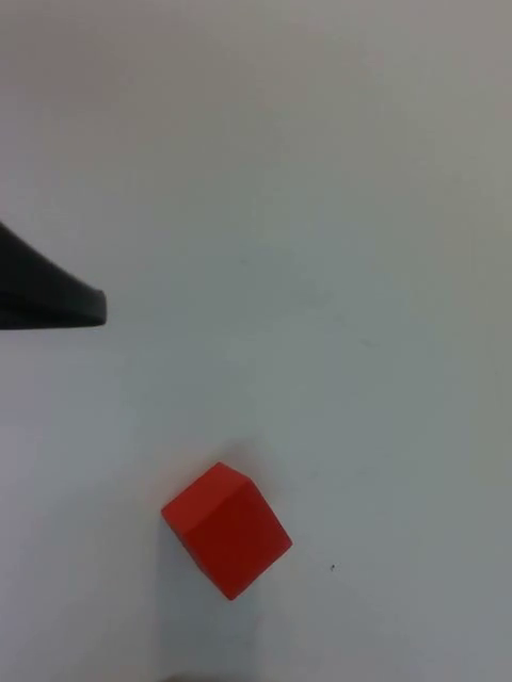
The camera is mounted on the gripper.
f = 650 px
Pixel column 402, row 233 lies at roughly 46.6 cm from the camera.
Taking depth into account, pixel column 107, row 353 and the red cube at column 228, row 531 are 12.2 cm apart.
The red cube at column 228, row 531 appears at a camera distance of 36.0 cm.
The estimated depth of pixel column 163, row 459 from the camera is 39.6 cm.
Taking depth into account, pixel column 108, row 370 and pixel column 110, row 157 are 12.2 cm apart.
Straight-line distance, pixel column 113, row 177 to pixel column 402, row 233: 20.8 cm.
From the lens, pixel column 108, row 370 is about 37.9 cm away.
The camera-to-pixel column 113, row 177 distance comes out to 37.7 cm.
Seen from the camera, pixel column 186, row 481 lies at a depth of 40.2 cm.
